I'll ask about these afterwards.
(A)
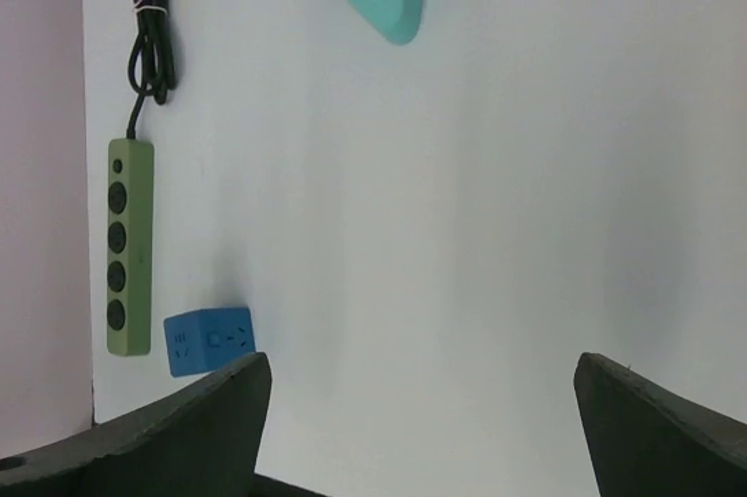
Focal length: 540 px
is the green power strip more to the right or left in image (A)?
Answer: left
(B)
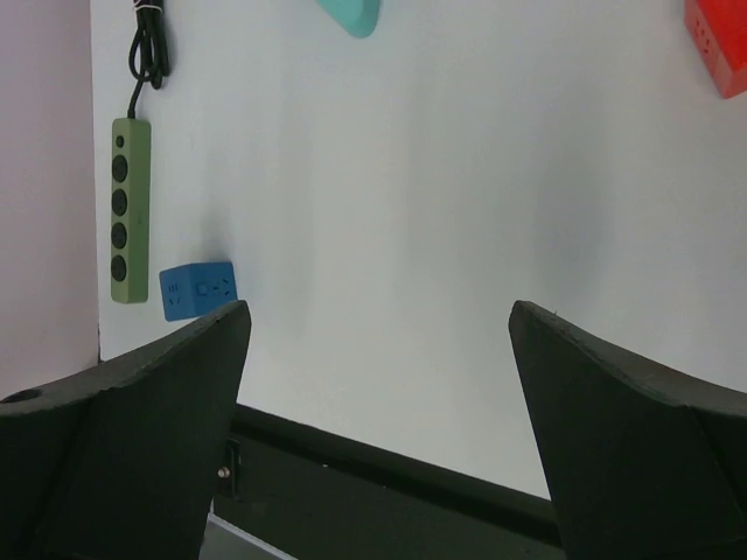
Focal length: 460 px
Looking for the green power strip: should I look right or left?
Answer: left
